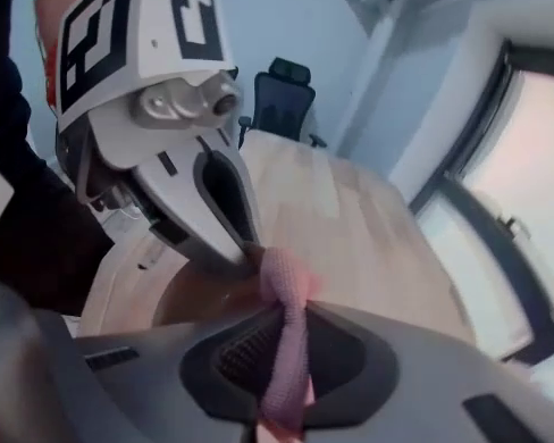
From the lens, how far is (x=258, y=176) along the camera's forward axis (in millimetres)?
440

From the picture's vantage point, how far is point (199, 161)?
0.316 ft

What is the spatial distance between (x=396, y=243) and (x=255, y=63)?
1.819 m

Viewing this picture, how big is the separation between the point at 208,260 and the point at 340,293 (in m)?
0.229

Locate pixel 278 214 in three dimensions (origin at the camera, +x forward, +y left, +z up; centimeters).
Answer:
(35.6, -0.3, 1.5)

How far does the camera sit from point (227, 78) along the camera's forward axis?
8.4 cm

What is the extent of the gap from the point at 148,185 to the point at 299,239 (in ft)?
0.908

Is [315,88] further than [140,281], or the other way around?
[315,88]

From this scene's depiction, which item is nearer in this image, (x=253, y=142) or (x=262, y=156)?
(x=262, y=156)

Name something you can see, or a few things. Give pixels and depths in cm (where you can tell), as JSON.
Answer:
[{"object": "pink cloth", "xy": [285, 292], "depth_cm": 10.3}, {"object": "bowl", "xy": [186, 292]}]

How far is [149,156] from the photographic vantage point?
0.068 metres

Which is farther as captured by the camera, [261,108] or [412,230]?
[261,108]

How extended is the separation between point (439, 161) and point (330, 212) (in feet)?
2.765

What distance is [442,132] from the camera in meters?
0.562

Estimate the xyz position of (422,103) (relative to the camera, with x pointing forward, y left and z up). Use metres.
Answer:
(0.557, -0.700, 0.577)

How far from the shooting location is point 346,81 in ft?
4.071

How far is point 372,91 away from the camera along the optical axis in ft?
3.246

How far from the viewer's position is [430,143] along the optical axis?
0.615 m
